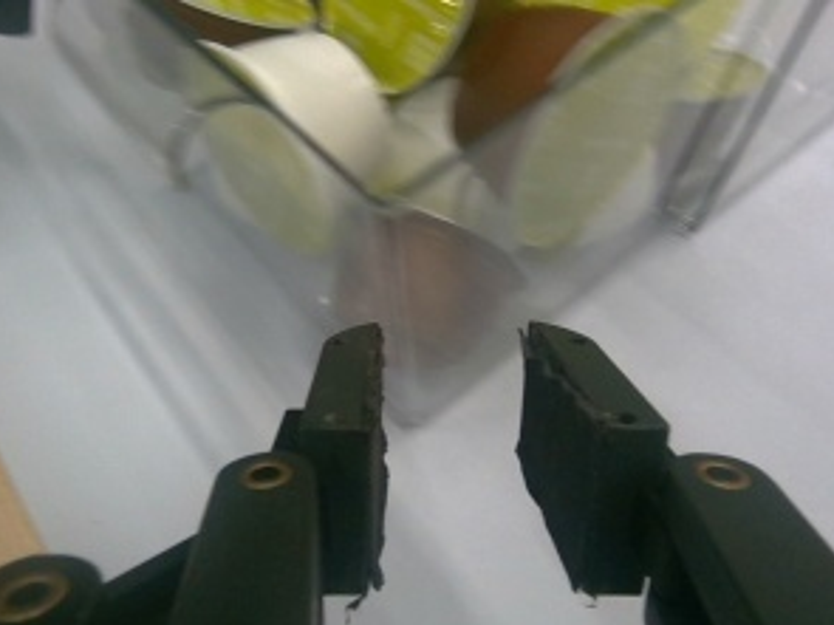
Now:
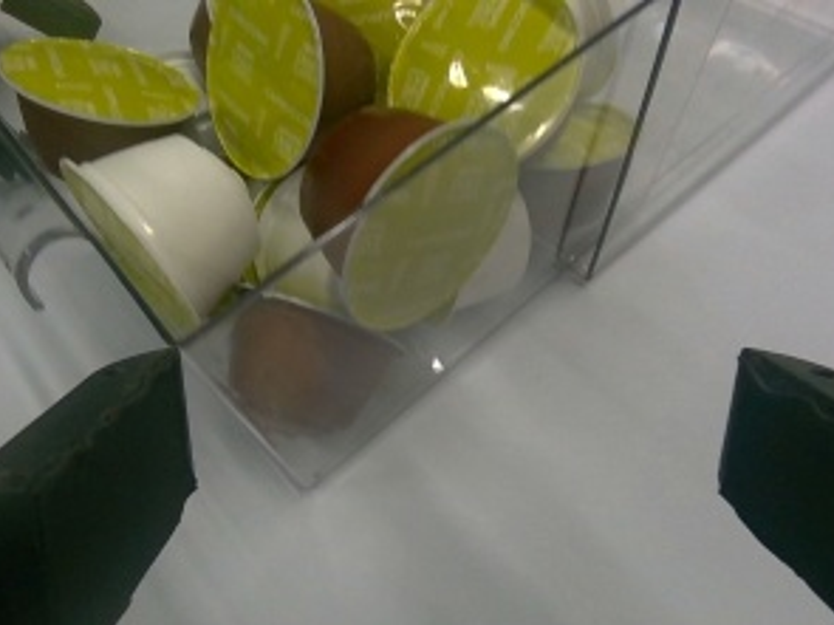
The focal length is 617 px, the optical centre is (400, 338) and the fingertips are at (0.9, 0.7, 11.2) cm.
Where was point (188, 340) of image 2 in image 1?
[387, 201]
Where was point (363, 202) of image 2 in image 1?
[554, 86]
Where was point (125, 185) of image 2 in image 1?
[271, 70]
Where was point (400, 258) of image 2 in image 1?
[569, 159]
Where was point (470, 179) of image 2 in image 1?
[647, 80]
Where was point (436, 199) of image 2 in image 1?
[616, 96]
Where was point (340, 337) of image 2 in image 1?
[475, 258]
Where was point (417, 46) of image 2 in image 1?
out of view
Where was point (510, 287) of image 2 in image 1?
[620, 229]
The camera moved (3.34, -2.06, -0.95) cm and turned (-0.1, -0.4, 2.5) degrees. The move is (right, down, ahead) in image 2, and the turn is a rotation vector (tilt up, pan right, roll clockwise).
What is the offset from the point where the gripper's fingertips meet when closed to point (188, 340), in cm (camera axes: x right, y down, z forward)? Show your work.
In image 1: (387, 201)
Lens distortion: small
Corrected for the turn = (387, 201) rotated by (0.1, 0.4, -2.5) degrees = (385, 200)
Parallax in x = 385 - 188 = 197 px
Pixels from centre = 385 - 400 = -15 px
Depth = (focal length * move right - pixels from centre * move ahead) / parallax = (617 * 3.34 - (-15) * (-0.95)) / 197 = (2060.78 - 14.25) / 197 = 2046.53 / 197 = 10.4 cm
Right of the camera = (x - centre x) * depth / focal length = (188 - 400) * 10.4 / 617 = -3.6 cm
Down from the camera = (y - centre y) * depth / focal length = (340 - 338) * 10.4 / 617 = 0.0 cm
Offset = (right, down, depth) - fingertips = (-3.6, 0.0, 10.4) - (0.9, 0.7, 11.2) = (-4.5, -0.7, -0.8) cm
Would closing now pinch that exact spot? maybe
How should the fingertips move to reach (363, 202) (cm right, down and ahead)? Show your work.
In image 1: (554, 86)
Lens distortion: small
Corrected for the turn = (554, 86) rotated by (0.1, 0.4, -2.5) degrees = (547, 78)
Parallax in x = 547 - 363 = 184 px
Pixels from centre = 547 - 400 = 147 px
Depth = (focal length * move right - pixels from centre * move ahead) / parallax = (617 * 3.34 - 147 * (-0.95)) / 184 = (2060.78 - (-139.65)) / 184 = 2200.43 / 184 = 12.0 cm
Right of the camera = (x - centre x) * depth / focal length = (363 - 400) * 12.0 / 617 = -0.7 cm
Down from the camera = (y - centre y) * depth / focal length = (202 - 338) * 12.0 / 617 = -2.6 cm
Offset = (right, down, depth) - fingertips = (-0.7, -2.6, 12.0) - (0.9, 0.7, 11.2) = (-1.6, -3.3, 0.8) cm
Would closing now pinch that exact spot? no
